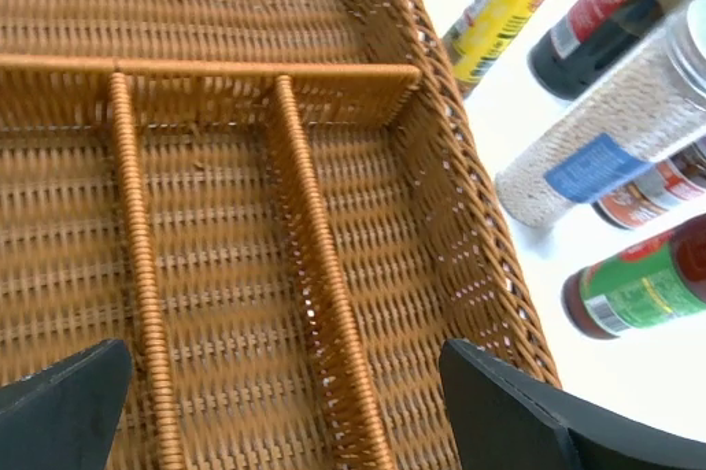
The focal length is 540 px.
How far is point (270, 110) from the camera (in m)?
0.296
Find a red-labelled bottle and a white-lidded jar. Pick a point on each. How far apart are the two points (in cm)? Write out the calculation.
Red-labelled bottle: at (688, 270), depth ≈ 28.9 cm
White-lidded jar: at (683, 80), depth ≈ 25.6 cm
Difference in the image plane ≈ 9.5 cm
Depth difference = 28.9 - 25.6 = 3.3 cm
Distance = √(difference in the image plane² + depth difference²) = √(9.5² + 3.3²) = 10.1 cm
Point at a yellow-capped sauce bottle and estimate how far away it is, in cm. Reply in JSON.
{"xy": [491, 23], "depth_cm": 34.0}
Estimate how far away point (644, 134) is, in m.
0.284
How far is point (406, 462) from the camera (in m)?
0.286
